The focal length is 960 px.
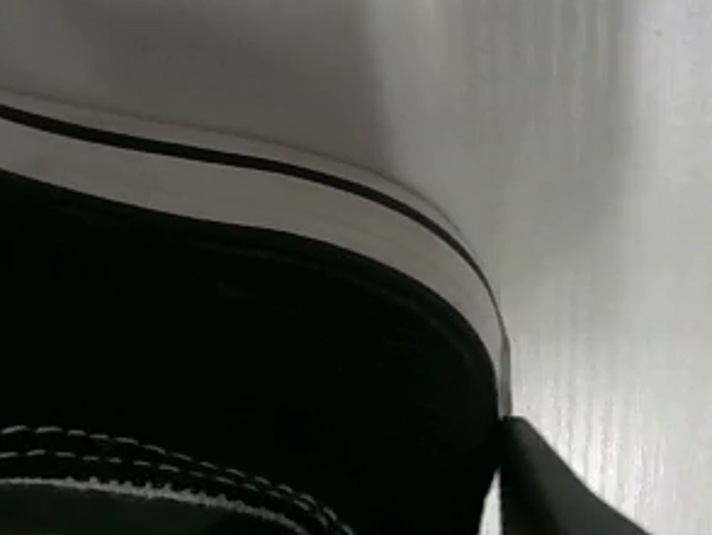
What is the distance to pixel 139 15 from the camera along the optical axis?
5.54 inches

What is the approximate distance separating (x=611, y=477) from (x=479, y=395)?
0.07 m

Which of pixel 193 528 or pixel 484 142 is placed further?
pixel 484 142

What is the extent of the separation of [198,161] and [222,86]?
0.01 meters

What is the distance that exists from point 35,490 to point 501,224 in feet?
0.26

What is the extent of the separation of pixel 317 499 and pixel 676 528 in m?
0.10

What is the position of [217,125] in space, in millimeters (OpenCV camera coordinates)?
(-21, -21, 149)

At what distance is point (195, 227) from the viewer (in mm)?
126

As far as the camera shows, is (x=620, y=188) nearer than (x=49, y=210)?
No

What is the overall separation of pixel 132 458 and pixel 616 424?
9.7 cm

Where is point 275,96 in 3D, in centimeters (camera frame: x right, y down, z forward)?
(-1.2, -2.5, 14.5)

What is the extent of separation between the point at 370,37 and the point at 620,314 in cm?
6.3

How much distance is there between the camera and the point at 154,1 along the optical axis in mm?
139

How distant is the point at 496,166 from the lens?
0.483 ft

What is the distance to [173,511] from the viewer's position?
11.0 centimetres

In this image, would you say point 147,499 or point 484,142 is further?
point 484,142

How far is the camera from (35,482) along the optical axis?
0.358ft

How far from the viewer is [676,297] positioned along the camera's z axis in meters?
0.16

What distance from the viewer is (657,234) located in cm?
15.0

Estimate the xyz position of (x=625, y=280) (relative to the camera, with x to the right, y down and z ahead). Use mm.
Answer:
(45, 2, 156)

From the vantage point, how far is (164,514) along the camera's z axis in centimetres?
11.0
